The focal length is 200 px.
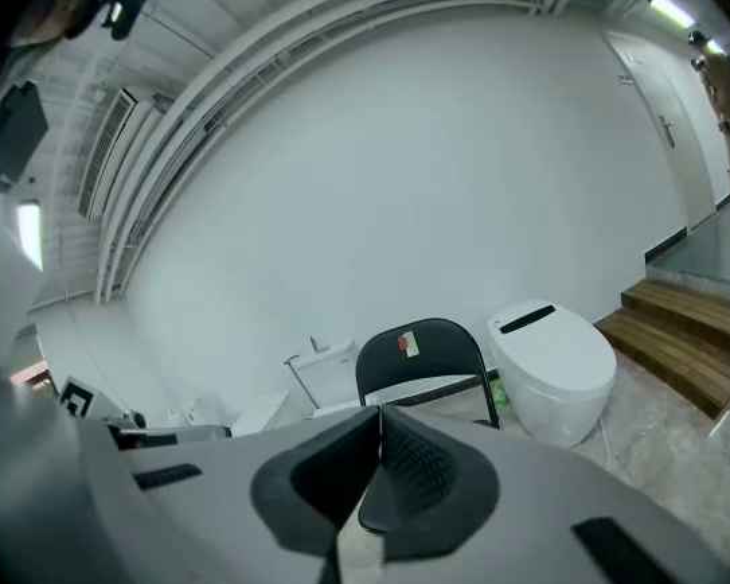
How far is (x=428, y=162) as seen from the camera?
1045mm

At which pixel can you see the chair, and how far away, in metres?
[421,359], 0.619 metres

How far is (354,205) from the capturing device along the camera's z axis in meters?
1.196

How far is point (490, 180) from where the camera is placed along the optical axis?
3.199ft

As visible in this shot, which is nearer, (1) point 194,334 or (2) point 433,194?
(2) point 433,194

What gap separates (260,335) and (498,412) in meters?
1.796

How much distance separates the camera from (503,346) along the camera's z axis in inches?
30.01

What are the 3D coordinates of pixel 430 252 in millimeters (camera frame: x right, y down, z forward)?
(381, -235, 1136)

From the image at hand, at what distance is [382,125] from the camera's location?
106.1cm

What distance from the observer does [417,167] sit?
3.497ft

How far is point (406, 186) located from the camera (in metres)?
1.102

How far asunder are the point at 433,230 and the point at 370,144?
25.86 inches

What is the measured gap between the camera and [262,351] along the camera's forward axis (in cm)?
157.3

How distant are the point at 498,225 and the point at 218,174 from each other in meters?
2.120

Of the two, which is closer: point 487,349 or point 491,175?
point 491,175

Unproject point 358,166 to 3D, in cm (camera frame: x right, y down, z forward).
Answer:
(-4.9, -77.0, 114.5)

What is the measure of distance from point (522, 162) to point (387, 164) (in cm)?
81.1
